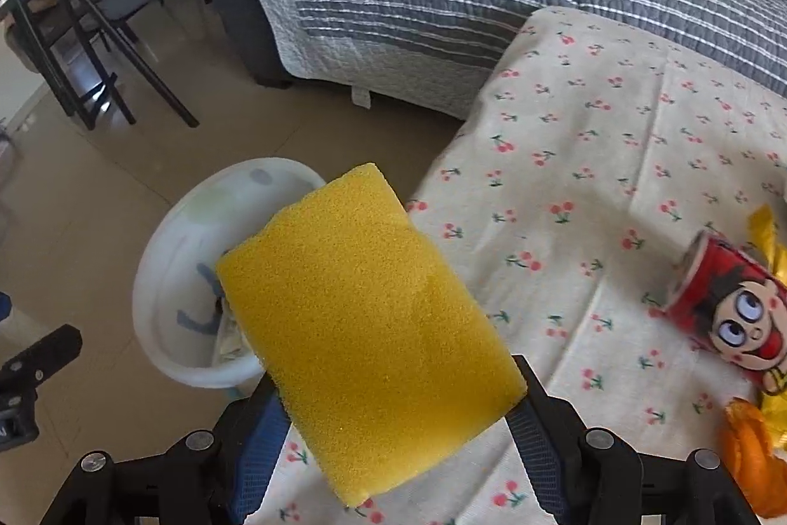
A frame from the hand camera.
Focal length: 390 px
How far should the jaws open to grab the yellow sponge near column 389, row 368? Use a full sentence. Width-wise, the yellow sponge near column 389, row 368 comes in at 2.2 in.
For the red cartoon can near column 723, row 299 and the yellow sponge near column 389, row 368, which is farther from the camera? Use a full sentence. Between the red cartoon can near column 723, row 299 and the yellow sponge near column 389, row 368, the object deeper in the scene is the red cartoon can.
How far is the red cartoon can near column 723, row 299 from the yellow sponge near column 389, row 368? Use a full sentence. The distance of the red cartoon can near column 723, row 299 from the yellow sponge near column 389, row 368 is about 6.0 in.
